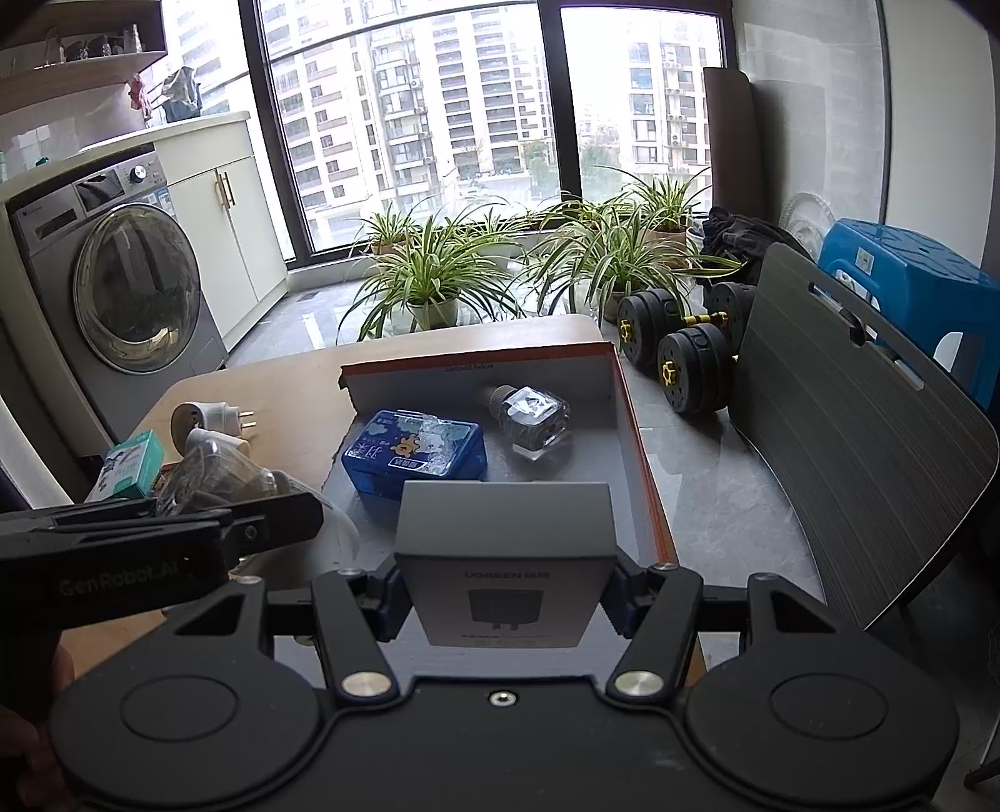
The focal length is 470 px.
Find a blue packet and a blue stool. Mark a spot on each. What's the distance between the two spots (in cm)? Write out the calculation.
Blue packet: at (400, 446), depth ~ 30.1 cm
Blue stool: at (880, 263), depth ~ 44.5 cm
Difference across the image ~ 62.9 cm
Depth difference = 44.5 - 30.1 = 14.4 cm
Total distance = sqrt(difference across the image**2 + depth difference**2) = sqrt(62.9**2 + 14.4**2) = 64.5 cm
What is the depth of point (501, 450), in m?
0.33
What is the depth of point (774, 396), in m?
0.71
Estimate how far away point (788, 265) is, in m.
0.62
